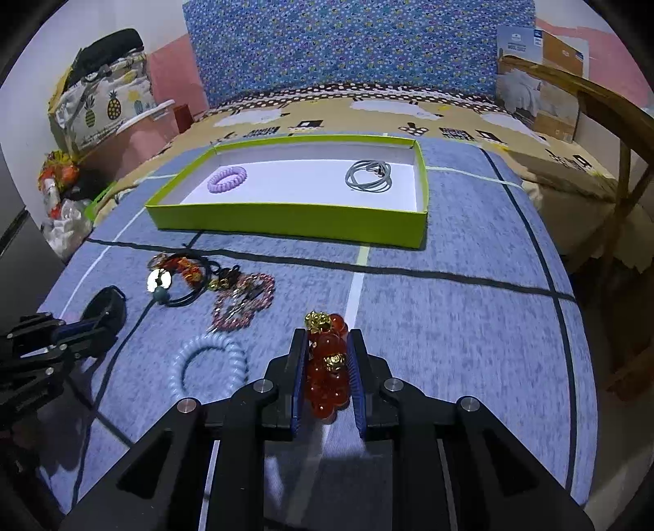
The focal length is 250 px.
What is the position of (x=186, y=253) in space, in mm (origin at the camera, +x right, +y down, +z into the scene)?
(-118, -17, 191)

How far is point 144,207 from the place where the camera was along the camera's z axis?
285 millimetres

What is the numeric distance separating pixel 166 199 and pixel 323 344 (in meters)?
0.260

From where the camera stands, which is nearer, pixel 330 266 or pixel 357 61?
pixel 330 266

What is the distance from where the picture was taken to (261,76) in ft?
3.388

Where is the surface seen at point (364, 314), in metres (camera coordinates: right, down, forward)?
(0.023, 0.024, 0.145)

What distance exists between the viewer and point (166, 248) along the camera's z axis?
210 mm

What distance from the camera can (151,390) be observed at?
119 mm

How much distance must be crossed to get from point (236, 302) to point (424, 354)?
11.8cm

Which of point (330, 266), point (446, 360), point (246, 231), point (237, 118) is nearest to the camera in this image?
point (446, 360)

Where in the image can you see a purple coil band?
(227, 179)

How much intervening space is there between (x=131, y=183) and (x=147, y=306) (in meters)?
0.650

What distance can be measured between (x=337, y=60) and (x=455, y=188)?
123.2 cm

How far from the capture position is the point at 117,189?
0.564 meters

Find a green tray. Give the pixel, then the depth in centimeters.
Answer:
[286,223], 18.7 centimeters

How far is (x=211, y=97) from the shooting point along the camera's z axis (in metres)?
1.121

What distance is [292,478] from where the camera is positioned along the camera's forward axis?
0.288 feet

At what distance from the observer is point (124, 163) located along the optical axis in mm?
773

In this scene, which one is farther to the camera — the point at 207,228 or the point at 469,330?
the point at 207,228

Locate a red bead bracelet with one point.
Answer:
(327, 376)

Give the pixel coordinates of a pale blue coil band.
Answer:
(209, 368)
